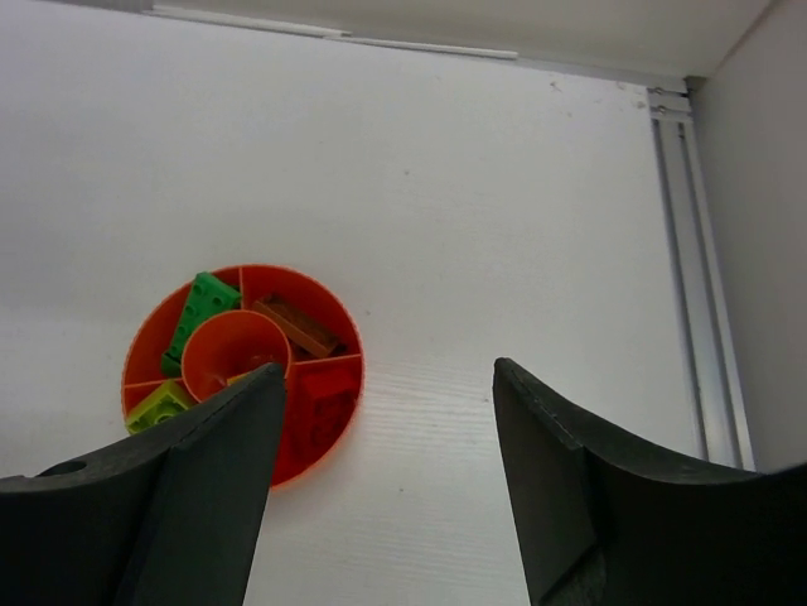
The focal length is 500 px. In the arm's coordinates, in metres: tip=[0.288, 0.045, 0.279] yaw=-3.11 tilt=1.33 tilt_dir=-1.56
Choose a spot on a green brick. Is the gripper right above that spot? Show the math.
Green brick: pixel (169, 400)
Spot straight below the gripper: (375, 479)
Error right in the image ≈ -0.122 m
Error up in the image ≈ 0.029 m
Image right, in the arm's axes = (cos(yaw), sin(yaw)) = (cos(-3.11), sin(-3.11)) = (-1.000, -0.032)
Image up, in the arm's axes = (-sin(yaw), cos(yaw)) = (0.032, -1.000)
Move = error right × image right + error up × image up = -0.122 × (-1.000, -0.032) + 0.029 × (0.032, -1.000) = (0.123, -0.025) m
New position = tip + move = (0.288, 0.045) + (0.123, -0.025) = (0.411, 0.020) m
Distance to move = √(0.123² + (-0.025)²) = 0.126 m
Lined up (within 0.02 m)? 0.126 ≥ 0.02, so no
